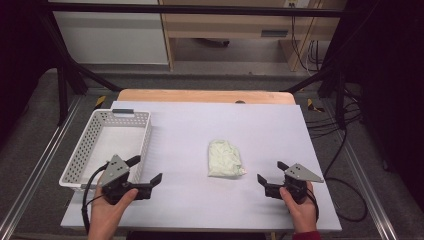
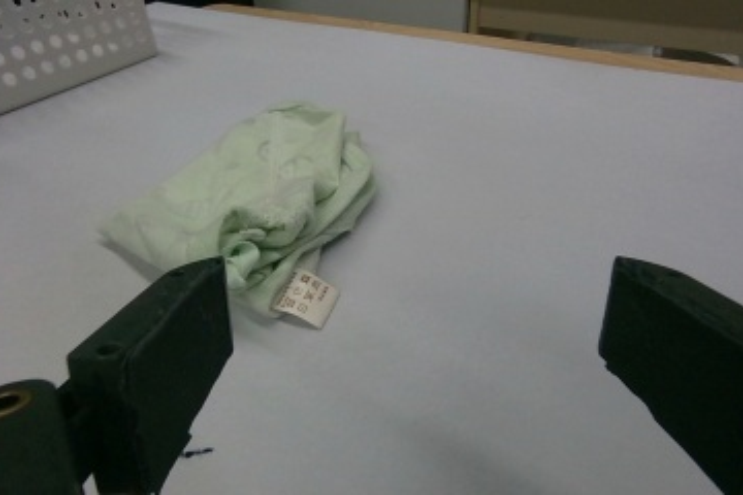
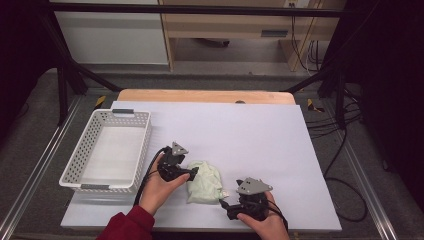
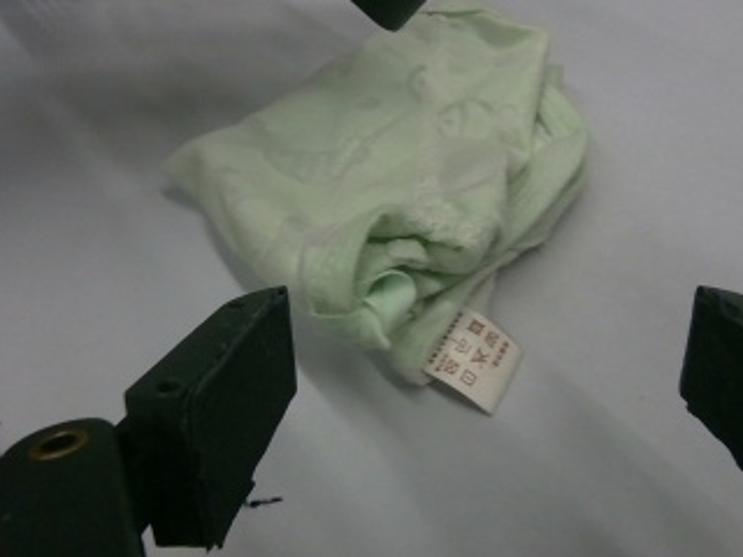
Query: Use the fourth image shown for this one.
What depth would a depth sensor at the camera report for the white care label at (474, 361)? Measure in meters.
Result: 0.127 m
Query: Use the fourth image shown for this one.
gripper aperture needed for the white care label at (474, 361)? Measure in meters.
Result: 0.020 m
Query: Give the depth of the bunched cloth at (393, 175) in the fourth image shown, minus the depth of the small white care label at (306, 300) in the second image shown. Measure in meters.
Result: -0.034 m
